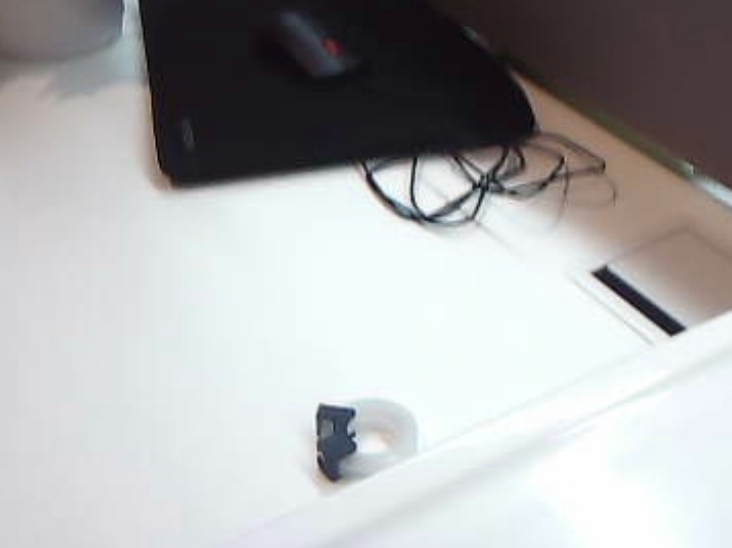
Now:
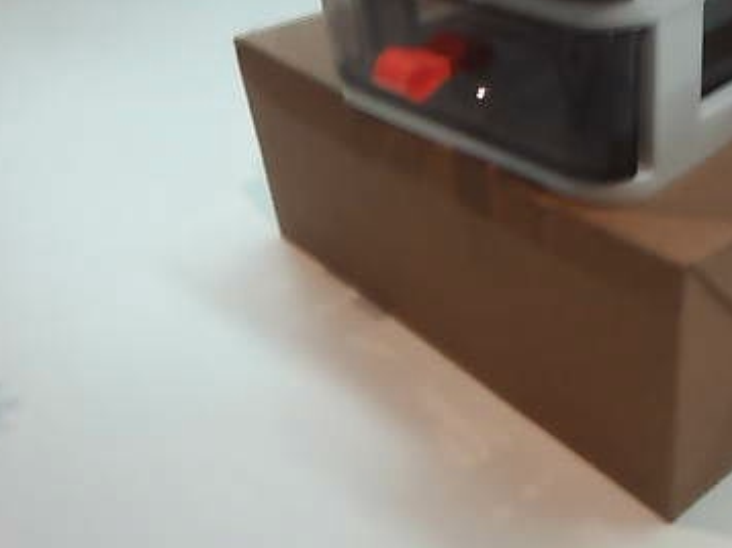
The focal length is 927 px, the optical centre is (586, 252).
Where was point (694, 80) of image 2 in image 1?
out of view
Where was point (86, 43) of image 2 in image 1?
[124, 319]
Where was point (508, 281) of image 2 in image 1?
out of view
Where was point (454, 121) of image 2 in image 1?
out of view
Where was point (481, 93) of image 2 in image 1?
out of view
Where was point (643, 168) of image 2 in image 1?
out of view
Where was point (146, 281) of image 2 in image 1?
out of view
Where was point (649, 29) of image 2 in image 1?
out of view
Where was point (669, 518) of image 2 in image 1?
out of view
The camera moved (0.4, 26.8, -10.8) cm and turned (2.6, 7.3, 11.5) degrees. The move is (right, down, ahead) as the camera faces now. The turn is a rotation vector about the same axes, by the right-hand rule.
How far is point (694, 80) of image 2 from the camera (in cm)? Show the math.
Same point in image 1: out of view, so can't triangulate
Depth by eye ≈ 25.6 cm
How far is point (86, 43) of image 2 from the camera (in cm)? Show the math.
Same point in image 1: (124, 319)
Lens distortion: small
Corrected for the turn = (124, 319) rotated by (-2.6, -7.3, -11.5) degrees = (-8, 479)
Disparity in y = 479 - 43 = 436 px
Pixels from centre = 479 - 252 = 227 px
Depth = (focal length * move down - pixels from centre * move ahead) / disparity = (927 * 26.8 - 227 * (-10.8)) / 436 = (24843.6 - (-2451.6)) / 436 = 27295.2 / 436 = 62.6 cm
